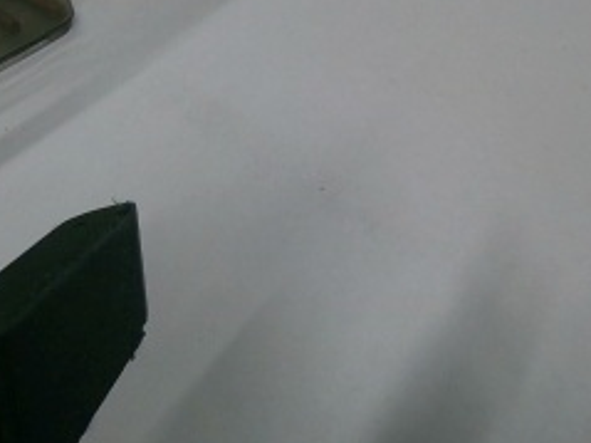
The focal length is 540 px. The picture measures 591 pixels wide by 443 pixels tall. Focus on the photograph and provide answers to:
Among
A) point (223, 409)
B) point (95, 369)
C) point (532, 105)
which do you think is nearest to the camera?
point (95, 369)

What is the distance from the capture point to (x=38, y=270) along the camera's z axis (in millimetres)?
68

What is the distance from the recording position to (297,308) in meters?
0.134

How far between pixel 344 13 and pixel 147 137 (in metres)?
0.089

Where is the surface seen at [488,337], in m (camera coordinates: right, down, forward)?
(0.048, 0.029, 0.131)

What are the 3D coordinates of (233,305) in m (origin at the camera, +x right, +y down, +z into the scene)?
(-0.015, 0.020, 0.133)

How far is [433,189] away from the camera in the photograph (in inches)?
6.09

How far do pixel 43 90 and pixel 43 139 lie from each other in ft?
0.067

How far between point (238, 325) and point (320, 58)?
98 millimetres

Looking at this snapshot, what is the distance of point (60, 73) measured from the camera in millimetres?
172

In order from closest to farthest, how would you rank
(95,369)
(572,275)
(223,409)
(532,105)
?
(95,369), (223,409), (572,275), (532,105)

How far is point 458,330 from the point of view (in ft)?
0.433

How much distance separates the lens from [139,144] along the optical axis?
0.518 feet

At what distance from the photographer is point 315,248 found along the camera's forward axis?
14.2 cm

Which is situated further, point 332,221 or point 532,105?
point 532,105

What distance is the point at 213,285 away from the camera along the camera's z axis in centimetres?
13.6

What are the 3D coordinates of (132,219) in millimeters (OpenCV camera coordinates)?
(-24, 0, 82)

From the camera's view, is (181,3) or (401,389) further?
(181,3)

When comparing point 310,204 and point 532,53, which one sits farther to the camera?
point 532,53

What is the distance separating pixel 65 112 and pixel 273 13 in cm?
8.0

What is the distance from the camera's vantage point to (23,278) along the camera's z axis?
67 mm

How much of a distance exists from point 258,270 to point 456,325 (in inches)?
2.02

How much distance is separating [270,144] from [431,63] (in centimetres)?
6.8
